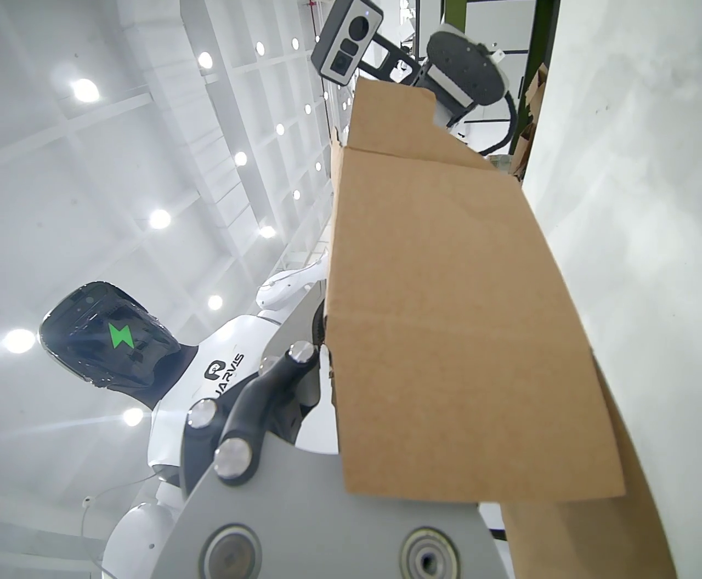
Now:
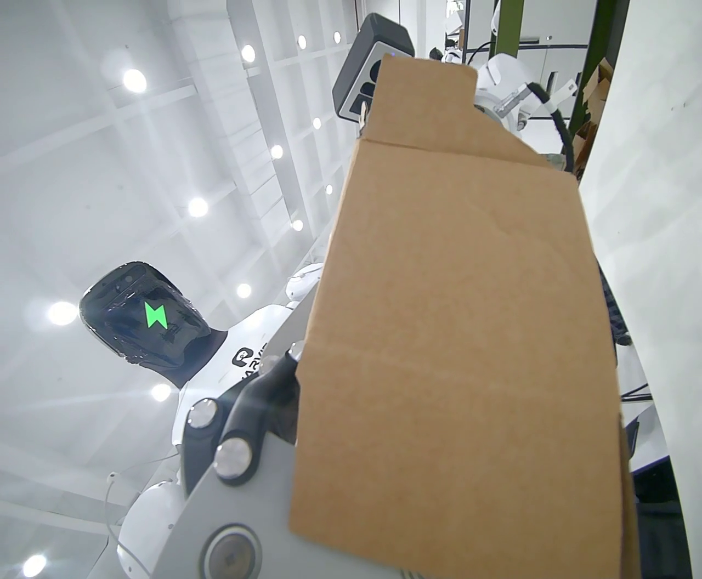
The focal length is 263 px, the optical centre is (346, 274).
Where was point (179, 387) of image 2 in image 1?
[150, 407]
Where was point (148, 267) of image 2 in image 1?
[109, 287]
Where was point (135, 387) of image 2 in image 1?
[104, 412]
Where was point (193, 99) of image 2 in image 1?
[149, 107]
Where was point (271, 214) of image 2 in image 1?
[238, 222]
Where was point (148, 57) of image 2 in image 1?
[100, 66]
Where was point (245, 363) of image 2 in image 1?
[218, 375]
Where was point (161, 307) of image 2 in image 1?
[126, 327]
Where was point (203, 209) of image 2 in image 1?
[166, 220]
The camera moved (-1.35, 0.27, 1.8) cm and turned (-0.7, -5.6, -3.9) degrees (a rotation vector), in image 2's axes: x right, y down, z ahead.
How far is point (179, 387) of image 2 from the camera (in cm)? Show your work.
In image 1: (150, 407)
Lens distortion: too large to triangulate
Estimated depth ~ 49.9 cm
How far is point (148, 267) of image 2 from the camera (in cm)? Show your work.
In image 1: (109, 287)
Lens distortion: too large to triangulate
Estimated depth ~ 49.7 cm
